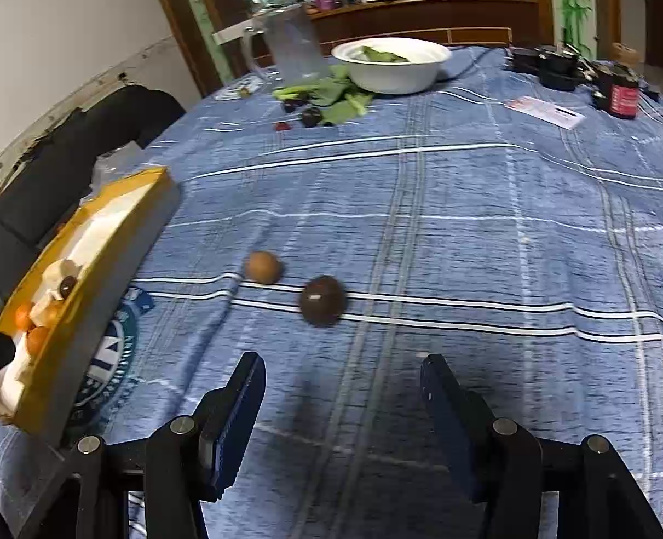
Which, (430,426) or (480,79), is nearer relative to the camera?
(430,426)

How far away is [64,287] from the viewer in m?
0.268

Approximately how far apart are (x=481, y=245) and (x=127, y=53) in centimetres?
176.7

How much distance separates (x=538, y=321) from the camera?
0.481ft

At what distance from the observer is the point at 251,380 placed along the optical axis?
0.099m

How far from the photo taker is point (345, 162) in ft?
0.949

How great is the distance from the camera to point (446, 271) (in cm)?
18.6

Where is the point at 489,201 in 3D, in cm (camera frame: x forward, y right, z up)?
(21.4, 11.0, 4.8)

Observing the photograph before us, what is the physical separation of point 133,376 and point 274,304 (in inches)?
4.44

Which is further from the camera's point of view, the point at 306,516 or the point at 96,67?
the point at 96,67

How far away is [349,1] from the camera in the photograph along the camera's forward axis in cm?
92.0

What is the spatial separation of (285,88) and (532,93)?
0.379 m

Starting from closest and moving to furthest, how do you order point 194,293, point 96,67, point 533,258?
point 533,258 → point 194,293 → point 96,67

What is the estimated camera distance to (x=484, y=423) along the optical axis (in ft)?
0.238

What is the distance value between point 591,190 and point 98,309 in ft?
1.248

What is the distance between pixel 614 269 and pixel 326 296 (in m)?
0.174

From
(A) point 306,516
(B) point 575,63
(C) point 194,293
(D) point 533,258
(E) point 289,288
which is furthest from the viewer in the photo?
(B) point 575,63

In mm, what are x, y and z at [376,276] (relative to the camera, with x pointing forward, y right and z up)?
(198, 26, -4)

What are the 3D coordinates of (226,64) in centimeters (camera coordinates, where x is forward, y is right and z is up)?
(137.6, -52.3, 100.5)

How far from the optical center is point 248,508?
12.3 centimetres

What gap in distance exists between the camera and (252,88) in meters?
0.572

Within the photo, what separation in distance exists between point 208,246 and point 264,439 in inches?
6.70

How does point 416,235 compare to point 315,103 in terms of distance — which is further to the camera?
point 315,103
